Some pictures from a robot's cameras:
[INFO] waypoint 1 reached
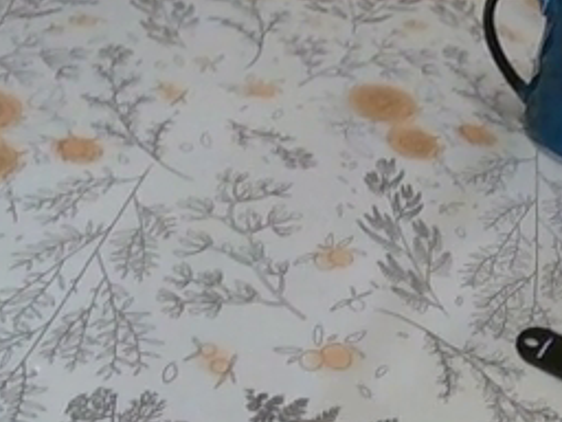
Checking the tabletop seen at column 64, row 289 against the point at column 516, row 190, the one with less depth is the tabletop seen at column 64, row 289.
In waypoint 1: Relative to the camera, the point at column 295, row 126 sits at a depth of 45.3 cm.
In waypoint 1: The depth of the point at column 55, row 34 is 50.7 cm.
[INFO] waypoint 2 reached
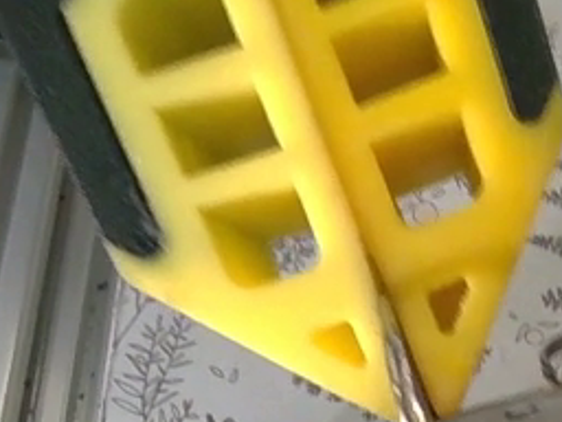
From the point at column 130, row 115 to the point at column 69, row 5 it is 1.2 cm.
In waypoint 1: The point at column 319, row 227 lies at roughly 38.9 cm from the camera.
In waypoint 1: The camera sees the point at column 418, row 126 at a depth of 46.4 cm.
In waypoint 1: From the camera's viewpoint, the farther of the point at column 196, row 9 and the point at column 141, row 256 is the point at column 196, row 9.
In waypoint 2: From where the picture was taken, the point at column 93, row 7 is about 8.9 cm away.
